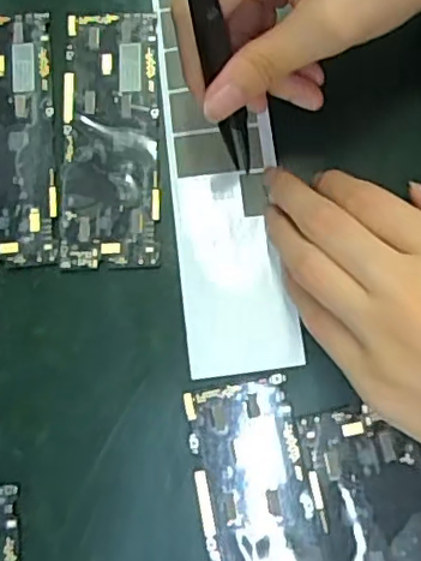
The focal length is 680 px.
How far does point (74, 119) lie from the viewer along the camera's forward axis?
31.6 centimetres

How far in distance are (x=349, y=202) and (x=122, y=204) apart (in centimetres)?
10.4

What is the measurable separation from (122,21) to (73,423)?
18.7cm

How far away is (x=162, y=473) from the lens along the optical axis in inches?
11.71

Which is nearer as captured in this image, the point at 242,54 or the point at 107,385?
the point at 242,54

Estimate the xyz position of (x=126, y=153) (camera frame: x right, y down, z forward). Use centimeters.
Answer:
(-3.9, -6.0, 31.4)

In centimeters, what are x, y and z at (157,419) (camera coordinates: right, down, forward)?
(-2.2, 5.7, 30.0)

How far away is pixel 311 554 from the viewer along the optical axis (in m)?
0.291

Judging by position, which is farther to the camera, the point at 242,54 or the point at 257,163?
the point at 257,163

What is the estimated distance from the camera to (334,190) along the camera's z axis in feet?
0.914

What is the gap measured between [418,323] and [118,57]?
0.186 meters

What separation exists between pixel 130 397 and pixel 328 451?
0.280 feet

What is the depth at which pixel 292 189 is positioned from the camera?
0.285 meters

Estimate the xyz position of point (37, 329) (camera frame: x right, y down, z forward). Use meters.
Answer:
(-0.075, 0.020, 0.307)

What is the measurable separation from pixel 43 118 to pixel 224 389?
14.9cm

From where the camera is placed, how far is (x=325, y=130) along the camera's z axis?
319 millimetres

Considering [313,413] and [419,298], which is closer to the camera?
[419,298]

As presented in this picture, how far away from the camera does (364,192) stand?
268 mm

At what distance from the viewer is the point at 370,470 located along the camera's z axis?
292 millimetres

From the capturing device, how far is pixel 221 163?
312mm

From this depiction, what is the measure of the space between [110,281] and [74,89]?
0.094 meters
